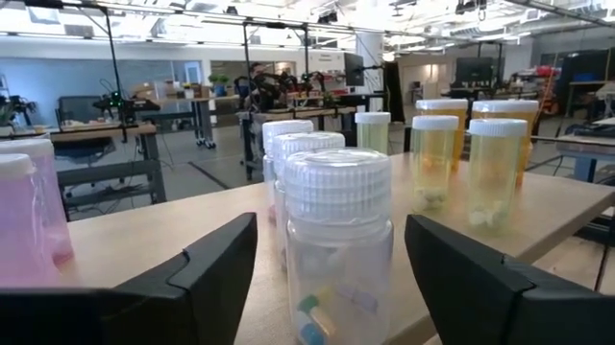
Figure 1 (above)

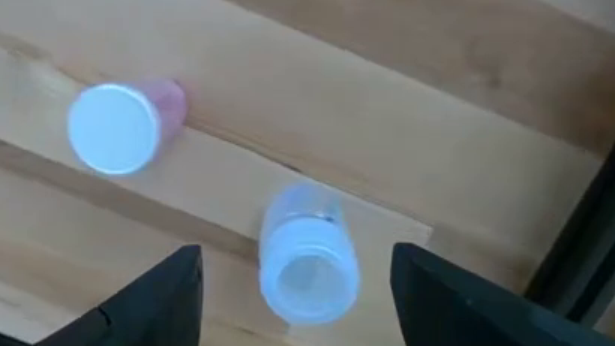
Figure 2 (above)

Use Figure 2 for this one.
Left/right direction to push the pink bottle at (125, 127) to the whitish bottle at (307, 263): right.
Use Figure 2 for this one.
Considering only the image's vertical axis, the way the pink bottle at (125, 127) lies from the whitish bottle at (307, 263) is up.
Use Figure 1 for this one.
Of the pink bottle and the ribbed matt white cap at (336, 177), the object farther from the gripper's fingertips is the pink bottle.
